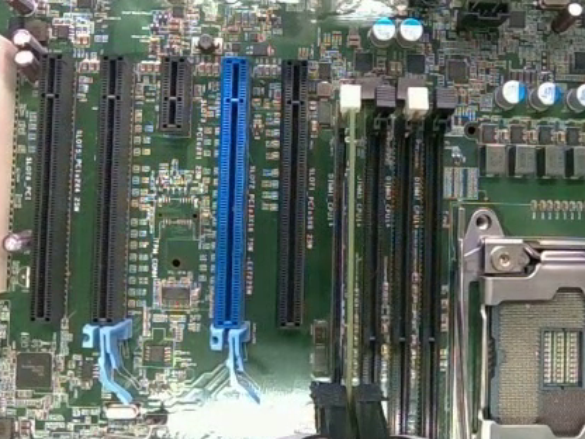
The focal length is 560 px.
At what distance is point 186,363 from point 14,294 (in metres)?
0.064

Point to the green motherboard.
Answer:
(533,48)

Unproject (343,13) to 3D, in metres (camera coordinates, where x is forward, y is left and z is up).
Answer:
(0.196, -0.019, 0.074)

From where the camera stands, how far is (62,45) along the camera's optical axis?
19.8 centimetres

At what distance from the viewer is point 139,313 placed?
197 millimetres

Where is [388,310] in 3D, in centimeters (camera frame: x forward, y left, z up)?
(19.4, -3.4, -3.2)

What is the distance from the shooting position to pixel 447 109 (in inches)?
6.93

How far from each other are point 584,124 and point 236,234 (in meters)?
0.131

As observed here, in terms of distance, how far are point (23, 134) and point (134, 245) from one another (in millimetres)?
55

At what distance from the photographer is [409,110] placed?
6.98 inches

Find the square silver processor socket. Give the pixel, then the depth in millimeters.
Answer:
(561,344), 192 millimeters

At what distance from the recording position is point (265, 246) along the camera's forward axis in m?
0.196

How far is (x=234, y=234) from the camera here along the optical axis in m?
0.191

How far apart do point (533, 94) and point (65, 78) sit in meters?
0.164

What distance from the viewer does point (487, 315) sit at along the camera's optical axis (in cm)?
19.1

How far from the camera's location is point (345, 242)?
0.194 m
